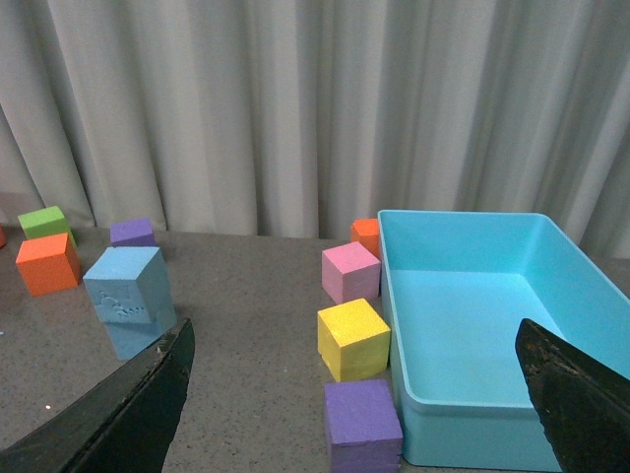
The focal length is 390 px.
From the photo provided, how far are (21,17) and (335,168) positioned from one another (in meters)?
0.51

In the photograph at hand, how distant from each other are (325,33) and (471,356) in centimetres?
48.9

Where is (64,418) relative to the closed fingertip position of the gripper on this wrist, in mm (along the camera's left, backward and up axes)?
(51, 34, -8)

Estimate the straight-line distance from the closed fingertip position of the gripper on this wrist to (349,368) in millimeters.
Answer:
333

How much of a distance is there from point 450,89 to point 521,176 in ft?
0.60

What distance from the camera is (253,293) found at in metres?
0.56

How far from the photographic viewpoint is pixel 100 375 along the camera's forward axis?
1.441 feet

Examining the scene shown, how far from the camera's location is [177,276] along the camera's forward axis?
60.3 centimetres

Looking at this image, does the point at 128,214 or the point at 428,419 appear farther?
the point at 128,214

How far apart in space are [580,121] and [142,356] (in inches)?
28.41

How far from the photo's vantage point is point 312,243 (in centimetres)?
68.2

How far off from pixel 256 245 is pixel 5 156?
45.6 cm

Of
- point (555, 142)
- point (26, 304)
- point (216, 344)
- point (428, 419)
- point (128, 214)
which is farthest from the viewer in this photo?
point (128, 214)

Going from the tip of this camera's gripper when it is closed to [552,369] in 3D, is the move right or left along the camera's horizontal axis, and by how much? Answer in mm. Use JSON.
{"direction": "right", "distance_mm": 44}

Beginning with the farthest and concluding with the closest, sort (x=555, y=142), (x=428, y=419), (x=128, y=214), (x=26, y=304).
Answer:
(x=128, y=214) > (x=555, y=142) > (x=26, y=304) > (x=428, y=419)

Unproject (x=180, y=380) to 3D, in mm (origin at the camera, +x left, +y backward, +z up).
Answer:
(31, -91, -32)

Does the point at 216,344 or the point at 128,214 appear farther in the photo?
the point at 128,214

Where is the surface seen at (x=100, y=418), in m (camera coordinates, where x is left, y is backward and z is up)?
(0.036, -0.066, -0.030)

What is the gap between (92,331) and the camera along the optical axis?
500 mm

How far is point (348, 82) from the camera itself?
1.996 ft

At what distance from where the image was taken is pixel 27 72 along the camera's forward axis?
1.930 ft

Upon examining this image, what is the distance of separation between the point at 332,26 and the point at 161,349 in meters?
0.60

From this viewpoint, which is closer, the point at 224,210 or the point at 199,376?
the point at 199,376

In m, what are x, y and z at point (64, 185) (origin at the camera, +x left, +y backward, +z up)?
(0.444, -0.687, 0.098)

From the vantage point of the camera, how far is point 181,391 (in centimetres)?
9.2

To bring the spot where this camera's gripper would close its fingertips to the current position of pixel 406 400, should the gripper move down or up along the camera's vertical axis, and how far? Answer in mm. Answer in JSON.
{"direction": "down", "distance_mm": 105}

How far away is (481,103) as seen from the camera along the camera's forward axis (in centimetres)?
59.3
